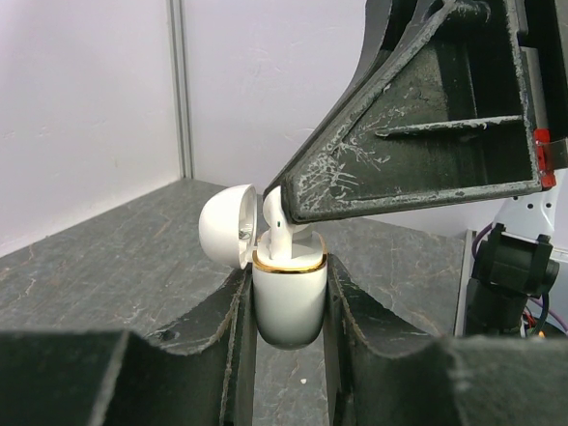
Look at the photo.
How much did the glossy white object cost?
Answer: Can't tell from the photo
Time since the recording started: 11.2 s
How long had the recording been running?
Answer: 11.2 s
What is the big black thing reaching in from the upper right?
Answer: A robot gripper finger
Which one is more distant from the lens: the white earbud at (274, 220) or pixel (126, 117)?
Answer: pixel (126, 117)
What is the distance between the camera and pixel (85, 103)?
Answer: about 29.7 inches
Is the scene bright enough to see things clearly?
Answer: Yes, the scene is evenly and brightly lit, and the main objects are easy to make out.
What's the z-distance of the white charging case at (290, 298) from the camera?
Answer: about 4.1 inches
